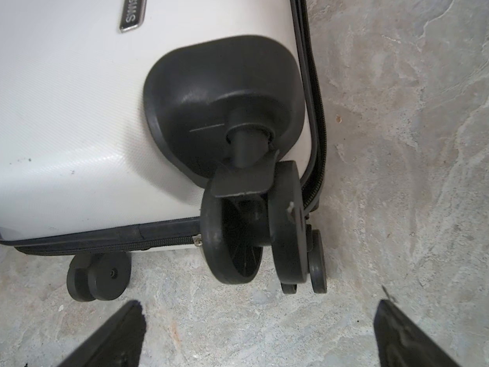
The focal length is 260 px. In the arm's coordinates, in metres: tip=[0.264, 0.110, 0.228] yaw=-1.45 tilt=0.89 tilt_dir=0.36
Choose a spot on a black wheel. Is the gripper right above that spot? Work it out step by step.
Black wheel: pixel (285, 193)
Where the gripper would land: (305, 291)
Offset right in the picture ≈ 0.014 m (measured in the arm's xy plane; from this camera angle, the point appears left of the landing spot)
Offset up in the picture ≈ 0.044 m
Picture right, in the arm's axes = (cos(yaw), sin(yaw)) = (cos(-1.45), sin(-1.45)) = (0.121, -0.993)
Picture up, in the arm's axes = (-sin(yaw), cos(yaw)) = (0.993, 0.121)
Move = offset right × picture right + offset up × picture up = 0.014 × (0.121, -0.993) + 0.044 × (0.993, 0.121) = (0.045, -0.009) m
New position = tip + move = (0.264, 0.110) + (0.045, -0.009) = (0.309, 0.101) m
Distance to move = √(0.045² + (-0.009)²) = 0.046 m
Lined up (within 0.02 m)? 0.046 ≥ 0.02, so no
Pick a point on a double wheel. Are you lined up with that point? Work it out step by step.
Double wheel: pixel (251, 222)
Where the gripper would land: (305, 291)
Offset right in the picture ≈ -0.005 m
Offset up in the picture ≈ 0.035 m
Picture right, in the arm's axes = (cos(yaw), sin(yaw)) = (cos(-1.45), sin(-1.45)) = (0.121, -0.993)
Picture up, in the arm's axes = (-sin(yaw), cos(yaw)) = (0.993, 0.121)
Move = offset right × picture right + offset up × picture up = -0.005 × (0.121, -0.993) + 0.035 × (0.993, 0.121) = (0.034, 0.009) m
New position = tip + move = (0.264, 0.110) + (0.034, 0.009) = (0.298, 0.119) m
Distance to move = √(0.034² + 0.009²) = 0.035 m
Lined up (within 0.02 m)? 0.035 ≥ 0.02, so no
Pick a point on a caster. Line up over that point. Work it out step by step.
Caster: pixel (97, 278)
Where the gripper would land: (305, 291)
Offset right in the picture ≈ -0.231 m
Offset up in the picture ≈ 0.016 m
Picture right, in the arm's axes = (cos(yaw), sin(yaw)) = (cos(-1.45), sin(-1.45)) = (0.121, -0.993)
Picture up, in the arm's axes = (-sin(yaw), cos(yaw)) = (0.993, 0.121)
Move = offset right × picture right + offset up × picture up = -0.231 × (0.121, -0.993) + 0.016 × (0.993, 0.121) = (-0.012, 0.231) m
New position = tip + move = (0.264, 0.110) + (-0.012, 0.231) = (0.252, 0.341) m
Distance to move = √((-0.012)² + 0.231²) = 0.231 m
Lined up before the move (within 0.02 m)? 0.231 ≥ 0.02, so no
